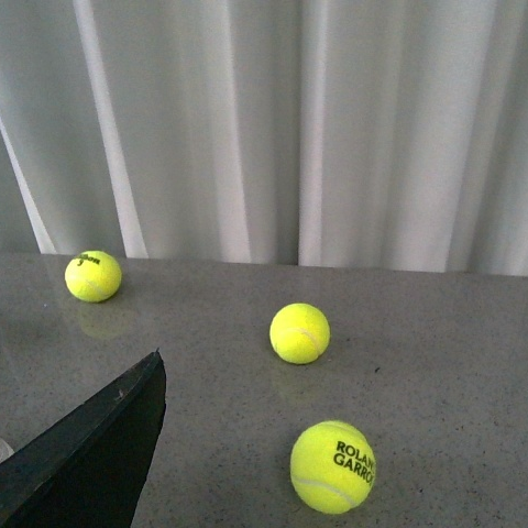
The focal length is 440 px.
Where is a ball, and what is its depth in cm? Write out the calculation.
Location: (332, 461)
Edges: (290, 466), (375, 466)
Apparent size = 375 - 290 = 85 px
Actual size: about 6.6 cm
Depth = focal length * actual size / apparent size = 440 * 6.6 / 85 = 34.2 cm
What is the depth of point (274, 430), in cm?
41.9
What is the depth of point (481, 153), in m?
0.616
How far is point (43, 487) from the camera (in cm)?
6.1
